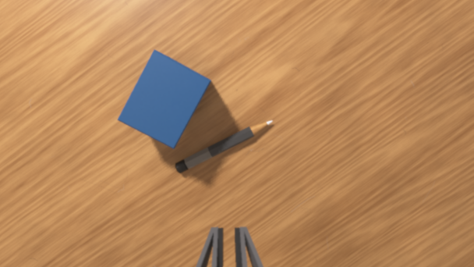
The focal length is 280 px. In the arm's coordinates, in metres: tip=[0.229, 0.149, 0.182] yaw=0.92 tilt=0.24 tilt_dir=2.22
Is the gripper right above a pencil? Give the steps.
Pencil: at (219, 147)
Going straight down, the gripper lands at: (218, 153)
Error right in the picture ≈ 0.001 m
Error up in the picture ≈ 0.006 m
Picture right, in the arm's axes = (cos(yaw), sin(yaw)) = (cos(0.92), sin(0.92)) = (0.606, 0.796)
Picture up, in the arm's axes = (-sin(yaw), cos(yaw)) = (-0.796, 0.606)
Move = error right * picture right + error up * picture up = 0.001 * (0.606, 0.796) + 0.006 * (-0.796, 0.606) = (-0.004, 0.004) m
Target = tip + move = (0.229, 0.149) + (-0.004, 0.004) = (0.225, 0.153) m
Length of the move = sqrt((-0.004)^2 + 0.004^2) = 0.006 m
Lined up (within 0.02 m)? 0.006 < 0.02, so yes
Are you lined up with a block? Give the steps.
Block: at (164, 99)
Going straight down, the gripper lands at: (218, 153)
Error right in the picture ≈ -0.035 m
Error up in the picture ≈ 0.049 m
Picture right, in the arm's axes = (cos(yaw), sin(yaw)) = (cos(0.92), sin(0.92)) = (0.606, 0.796)
Picture up, in the arm's axes = (-sin(yaw), cos(yaw)) = (-0.796, 0.606)
Move = error right * picture right + error up * picture up = -0.035 * (0.606, 0.796) + 0.049 * (-0.796, 0.606) = (-0.060, 0.002) m
Target = tip + move = (0.229, 0.149) + (-0.060, 0.002) = (0.169, 0.151) m
Length of the move = sqrt((-0.060)^2 + 0.002^2) = 0.060 m
Lined up (within 0.02 m)? 0.060 >= 0.02, so no
